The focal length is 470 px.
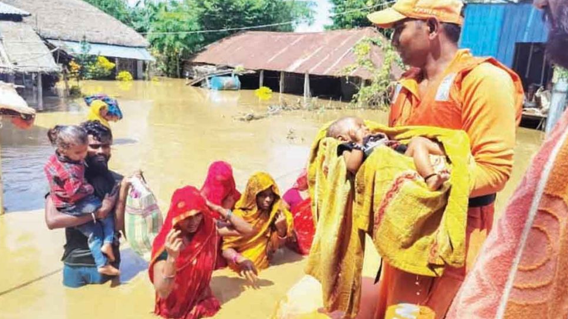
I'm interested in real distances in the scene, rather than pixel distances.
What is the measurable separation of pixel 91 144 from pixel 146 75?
90.9 feet

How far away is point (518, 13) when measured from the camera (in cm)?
1505

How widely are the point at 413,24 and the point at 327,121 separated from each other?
14159 millimetres

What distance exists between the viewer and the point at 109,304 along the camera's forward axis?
3.96 meters

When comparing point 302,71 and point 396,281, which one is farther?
point 302,71

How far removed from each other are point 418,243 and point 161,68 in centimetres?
3332

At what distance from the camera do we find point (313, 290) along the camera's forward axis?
135 inches

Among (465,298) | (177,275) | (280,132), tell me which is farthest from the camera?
(280,132)

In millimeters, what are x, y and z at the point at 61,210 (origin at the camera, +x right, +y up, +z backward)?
(-1793, -409, -3757)

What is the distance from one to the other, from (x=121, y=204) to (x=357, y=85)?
18219mm

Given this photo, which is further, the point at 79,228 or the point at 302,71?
the point at 302,71

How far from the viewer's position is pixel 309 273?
7.68 feet

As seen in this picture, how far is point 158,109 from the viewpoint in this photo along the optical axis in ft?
56.9

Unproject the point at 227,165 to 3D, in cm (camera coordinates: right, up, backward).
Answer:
(-54, -6, -447)

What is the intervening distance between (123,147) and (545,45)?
34.3ft

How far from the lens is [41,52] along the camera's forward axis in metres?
15.7

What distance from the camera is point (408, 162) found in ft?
6.00

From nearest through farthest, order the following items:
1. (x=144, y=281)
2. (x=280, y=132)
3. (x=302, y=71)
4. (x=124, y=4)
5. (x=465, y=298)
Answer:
(x=465, y=298), (x=144, y=281), (x=280, y=132), (x=302, y=71), (x=124, y=4)

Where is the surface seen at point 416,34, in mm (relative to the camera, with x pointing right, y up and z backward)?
(576, 542, -2035)

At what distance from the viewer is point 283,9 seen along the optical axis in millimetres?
35156

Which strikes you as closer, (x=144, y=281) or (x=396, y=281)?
(x=396, y=281)

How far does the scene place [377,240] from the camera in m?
1.89

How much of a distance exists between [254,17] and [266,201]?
99.4ft
